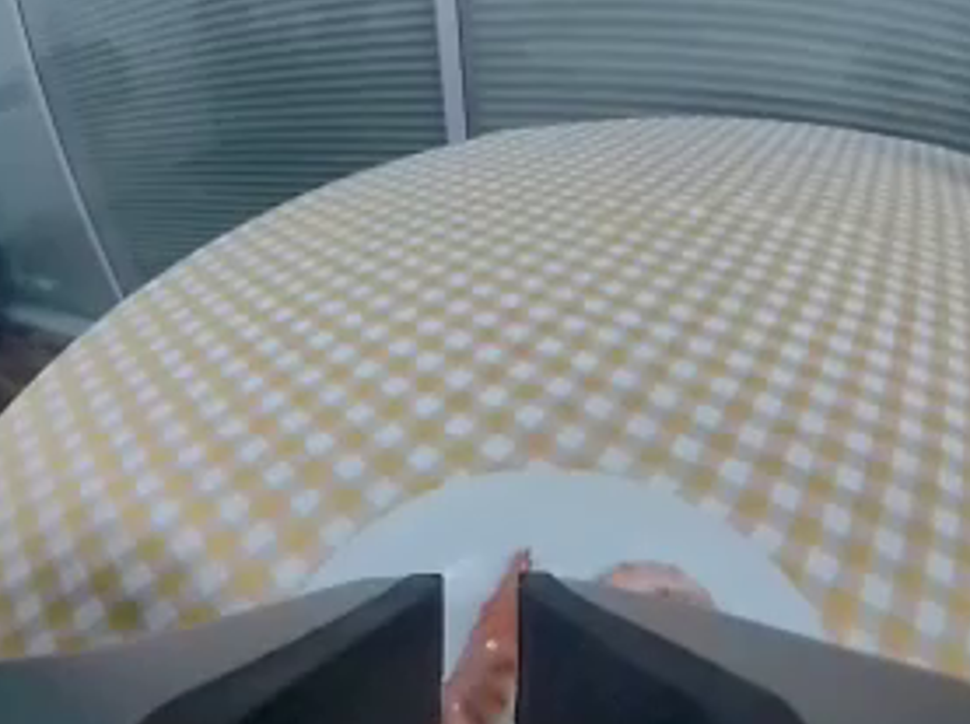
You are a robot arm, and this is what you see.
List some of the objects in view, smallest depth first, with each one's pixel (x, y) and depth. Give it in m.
1. pink shrimp: [635, 578], 0.141 m
2. white plate: [576, 526], 0.158 m

